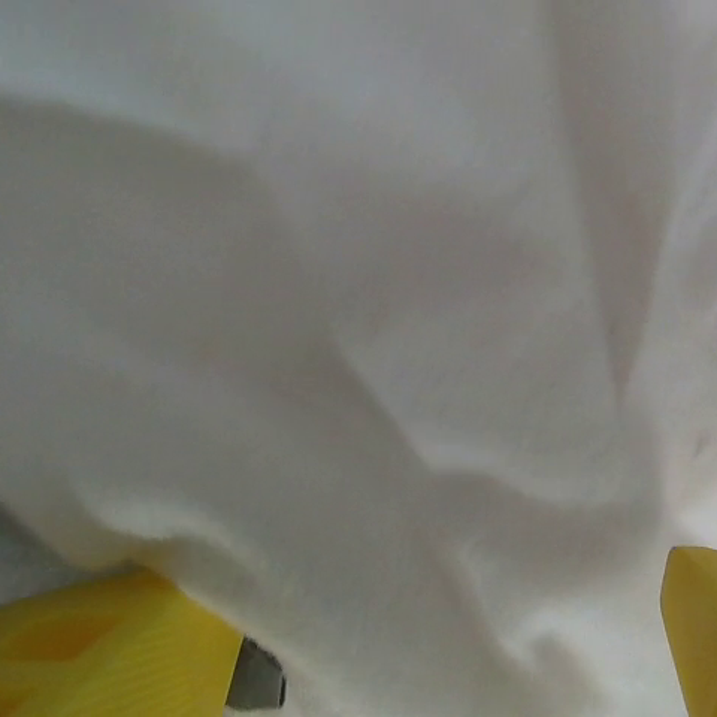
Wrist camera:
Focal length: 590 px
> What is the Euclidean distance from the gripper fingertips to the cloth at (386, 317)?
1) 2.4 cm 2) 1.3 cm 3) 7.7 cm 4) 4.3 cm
4)
